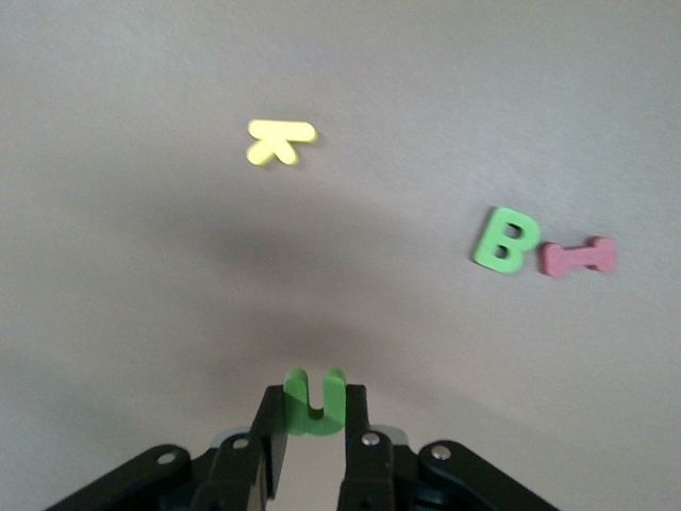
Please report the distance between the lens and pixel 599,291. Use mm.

210 mm

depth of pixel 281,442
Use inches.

5.7 in

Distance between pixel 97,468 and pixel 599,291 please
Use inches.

12.4 in

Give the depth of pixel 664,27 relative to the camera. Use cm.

19.1 cm

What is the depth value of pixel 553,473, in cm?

22.5 cm

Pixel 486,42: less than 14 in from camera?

yes

